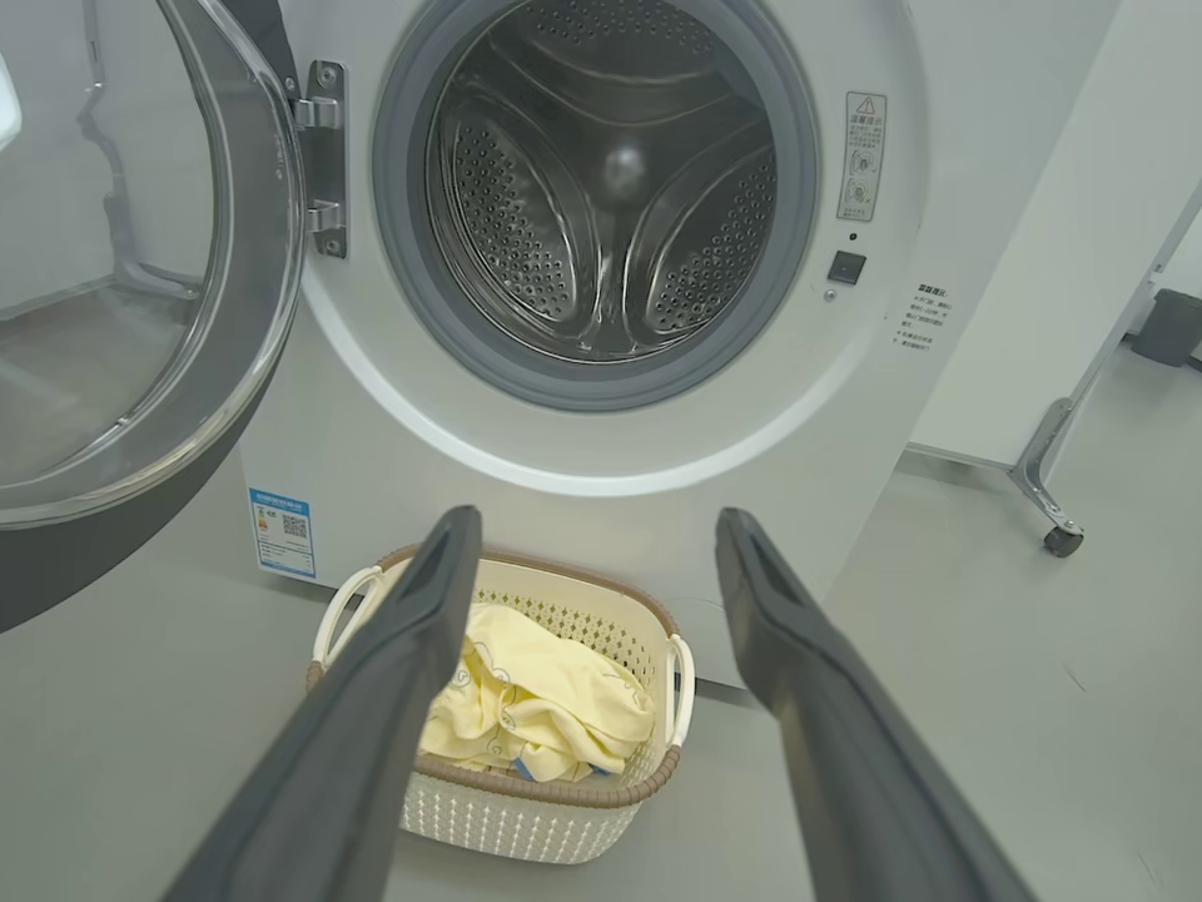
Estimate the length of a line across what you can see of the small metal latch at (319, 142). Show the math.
Actual size ≈ 13.7 cm
Opposite edges: (318, 60), (321, 253)
Size in pixels = sqrt((321 - 318)^2 + (253 - 60)^2) = 193 px
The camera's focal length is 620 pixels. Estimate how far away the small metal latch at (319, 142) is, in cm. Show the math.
Depth = focal length * actual size / size in pixels = 620 * 13.7 / 193 = 44.0 cm
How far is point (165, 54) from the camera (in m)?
0.293
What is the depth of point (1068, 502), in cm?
126.6
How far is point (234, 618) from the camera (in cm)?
64.5
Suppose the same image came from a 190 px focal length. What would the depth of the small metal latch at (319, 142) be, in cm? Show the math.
Depth = focal length * actual size / size in pixels = 190 * 13.7 / 193 = 13.5 cm
